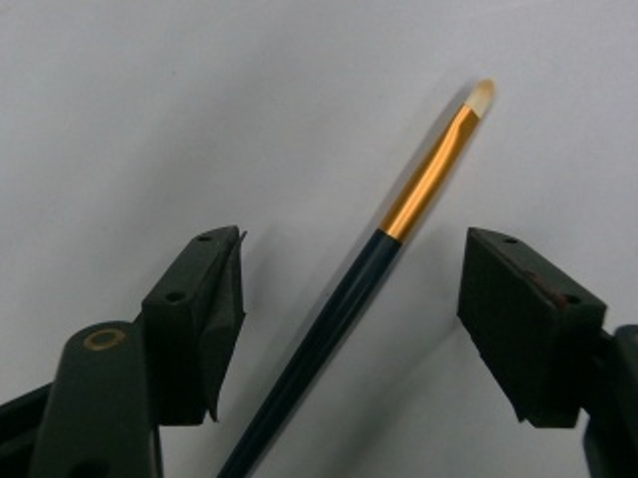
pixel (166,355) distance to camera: 6.6 centimeters.
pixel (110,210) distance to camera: 11.2 centimeters.
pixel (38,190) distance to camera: 11.2 centimeters.
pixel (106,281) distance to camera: 11.2 centimeters.
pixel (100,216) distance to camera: 11.2 centimeters.
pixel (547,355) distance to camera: 6.7 centimeters.
